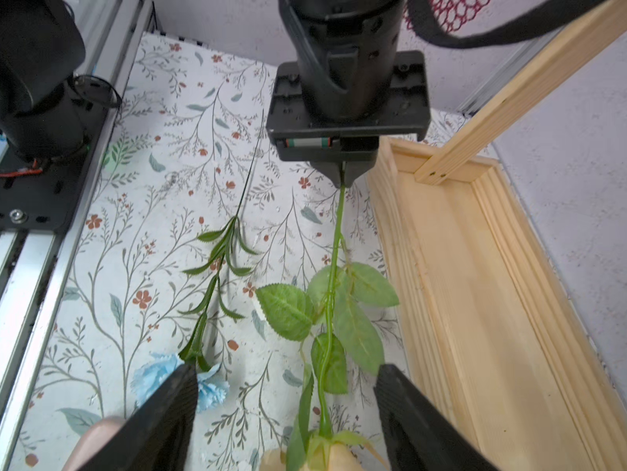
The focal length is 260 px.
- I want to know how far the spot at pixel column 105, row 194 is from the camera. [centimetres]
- About 26.5 centimetres.
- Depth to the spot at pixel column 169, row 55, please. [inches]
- Estimated at 15.0 inches.
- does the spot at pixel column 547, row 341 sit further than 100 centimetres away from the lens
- no
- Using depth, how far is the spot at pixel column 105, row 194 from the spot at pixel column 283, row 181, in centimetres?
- Close to 21.2 centimetres.
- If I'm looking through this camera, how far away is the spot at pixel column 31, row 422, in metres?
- I'd estimate 0.179 metres.
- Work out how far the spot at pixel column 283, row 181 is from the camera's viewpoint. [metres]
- Roughly 0.362 metres.
